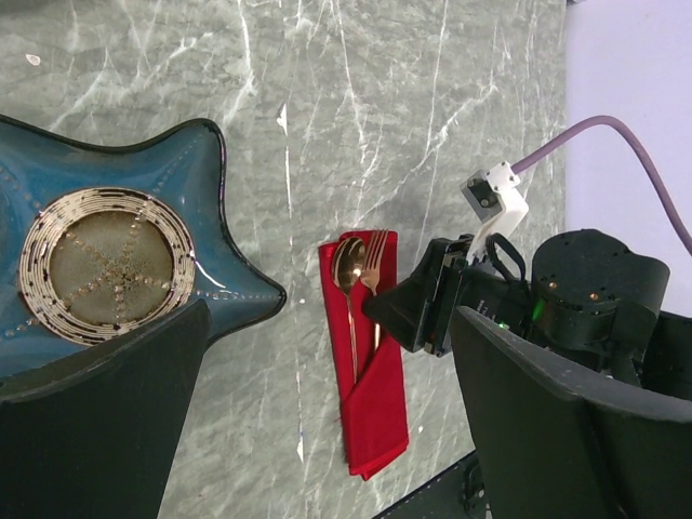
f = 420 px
Query: Which of the spot at (x=503, y=444) and the spot at (x=102, y=96) is at the greater distance from the camera?
A. the spot at (x=102, y=96)
B. the spot at (x=503, y=444)
Result: A. the spot at (x=102, y=96)
Query: the depth at the spot at (x=576, y=315)?
A. 16.7 centimetres
B. 24.6 centimetres
C. 36.3 centimetres
Result: B. 24.6 centimetres
Query: How far into the scene is the spot at (x=321, y=222), counting from the camera?
A. 10.4 centimetres
B. 40.1 centimetres
C. 20.4 centimetres
D. 5.3 centimetres
Result: B. 40.1 centimetres
Query: quick q: the spot at (x=280, y=152) under 60 centimetres from the cam?
A. Yes
B. No
Result: A. Yes
Query: Report the depth value at the spot at (x=423, y=52).
A. 48.9 centimetres
B. 5.3 centimetres
C. 23.3 centimetres
D. 11.1 centimetres
Result: A. 48.9 centimetres
Query: Distance between the spot at (x=357, y=302) and the spot at (x=280, y=152) please
A. 34.7 centimetres
B. 15.9 centimetres
Result: B. 15.9 centimetres
Query: Tell me how far into the scene the spot at (x=357, y=302) sits, measured from the camera.
A. 25.8 centimetres
B. 67.6 centimetres
C. 41.8 centimetres
D. 16.0 centimetres
Result: C. 41.8 centimetres
